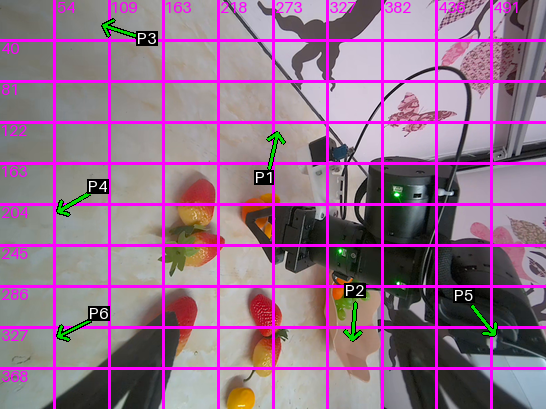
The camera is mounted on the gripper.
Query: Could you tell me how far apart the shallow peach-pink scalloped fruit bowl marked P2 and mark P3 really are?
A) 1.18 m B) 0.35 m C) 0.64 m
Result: C)
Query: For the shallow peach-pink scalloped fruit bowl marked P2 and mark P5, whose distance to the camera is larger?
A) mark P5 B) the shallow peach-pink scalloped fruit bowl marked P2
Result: B)
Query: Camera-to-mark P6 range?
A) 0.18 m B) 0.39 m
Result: A)
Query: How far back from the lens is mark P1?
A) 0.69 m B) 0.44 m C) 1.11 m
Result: B)
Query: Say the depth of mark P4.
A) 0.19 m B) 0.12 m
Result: A)
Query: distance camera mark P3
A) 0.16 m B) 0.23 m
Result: B)
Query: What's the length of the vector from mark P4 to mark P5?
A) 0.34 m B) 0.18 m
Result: A)
